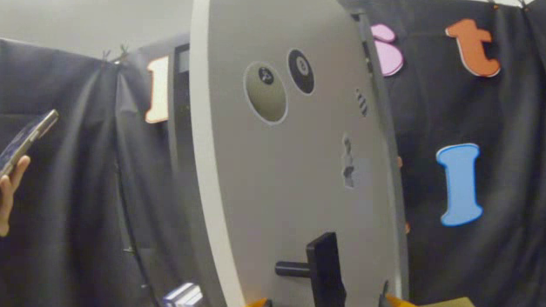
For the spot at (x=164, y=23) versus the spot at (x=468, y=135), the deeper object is the spot at (x=164, y=23).
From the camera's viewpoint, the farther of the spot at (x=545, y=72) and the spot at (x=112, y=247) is the spot at (x=112, y=247).
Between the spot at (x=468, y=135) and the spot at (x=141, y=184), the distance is 49.5in.
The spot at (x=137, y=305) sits 41.0in from the camera.
